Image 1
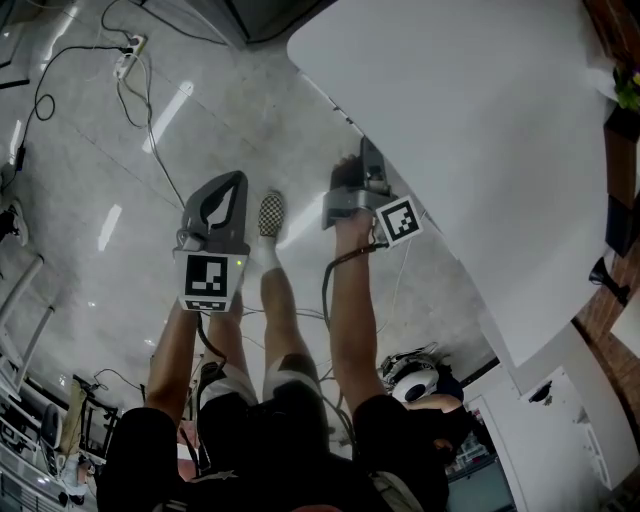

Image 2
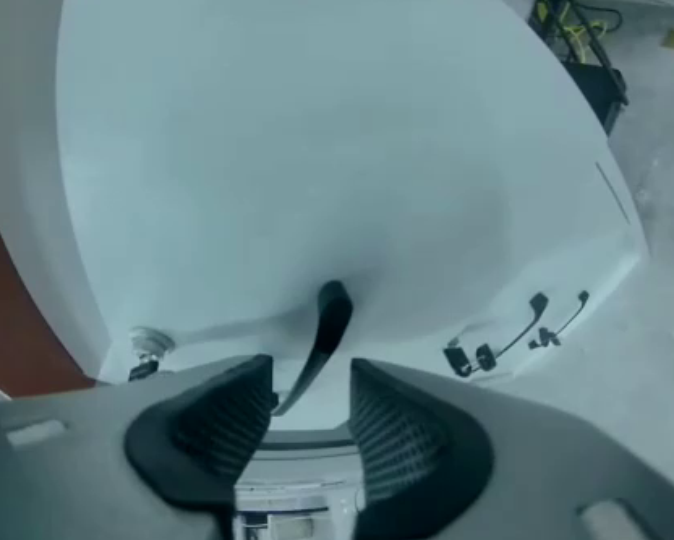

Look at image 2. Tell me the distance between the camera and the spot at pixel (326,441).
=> 429 mm
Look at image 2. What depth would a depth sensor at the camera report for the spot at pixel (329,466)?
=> 391 mm
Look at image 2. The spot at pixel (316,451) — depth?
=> 405 mm
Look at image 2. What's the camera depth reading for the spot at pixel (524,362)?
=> 381 mm
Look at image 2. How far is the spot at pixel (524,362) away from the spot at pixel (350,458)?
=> 356 mm
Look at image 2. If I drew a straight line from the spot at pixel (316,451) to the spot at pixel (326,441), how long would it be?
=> 29 mm
